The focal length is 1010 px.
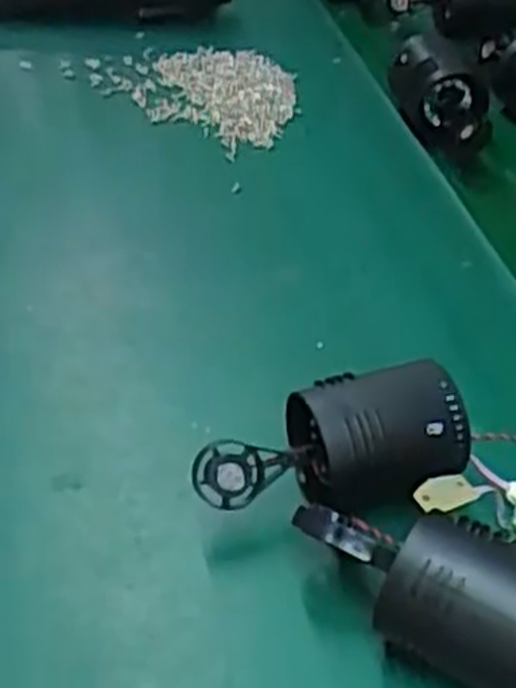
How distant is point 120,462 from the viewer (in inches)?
18.43

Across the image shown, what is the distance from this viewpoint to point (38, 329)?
0.543m

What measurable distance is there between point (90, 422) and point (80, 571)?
0.088 meters

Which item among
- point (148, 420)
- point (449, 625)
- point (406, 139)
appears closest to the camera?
point (449, 625)

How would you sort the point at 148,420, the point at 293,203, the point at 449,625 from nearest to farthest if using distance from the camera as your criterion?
the point at 449,625 → the point at 148,420 → the point at 293,203

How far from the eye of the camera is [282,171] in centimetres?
67.1

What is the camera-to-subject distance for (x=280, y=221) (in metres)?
0.631

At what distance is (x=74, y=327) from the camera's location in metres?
0.538

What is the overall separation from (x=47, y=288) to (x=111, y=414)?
0.397ft

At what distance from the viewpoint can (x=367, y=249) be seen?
23.77 inches

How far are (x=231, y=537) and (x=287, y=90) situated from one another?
422 millimetres

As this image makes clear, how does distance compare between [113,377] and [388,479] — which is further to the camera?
[113,377]

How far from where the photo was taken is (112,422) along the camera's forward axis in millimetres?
487

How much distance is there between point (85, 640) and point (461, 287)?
29.6cm

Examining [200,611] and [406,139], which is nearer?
[200,611]

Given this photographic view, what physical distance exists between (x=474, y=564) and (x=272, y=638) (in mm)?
90

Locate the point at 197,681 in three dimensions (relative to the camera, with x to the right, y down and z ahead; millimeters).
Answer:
(-23, 130, 384)

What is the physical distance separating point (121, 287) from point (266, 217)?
0.110 metres

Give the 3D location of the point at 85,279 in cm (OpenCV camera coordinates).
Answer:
(-9.9, -3.7, 58.6)

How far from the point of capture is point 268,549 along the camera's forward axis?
0.432 meters

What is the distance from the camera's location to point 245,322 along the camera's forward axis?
54.8 centimetres

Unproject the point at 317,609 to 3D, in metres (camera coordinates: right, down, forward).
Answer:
(0.024, 0.109, 0.409)

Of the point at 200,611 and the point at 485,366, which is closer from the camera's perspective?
the point at 200,611
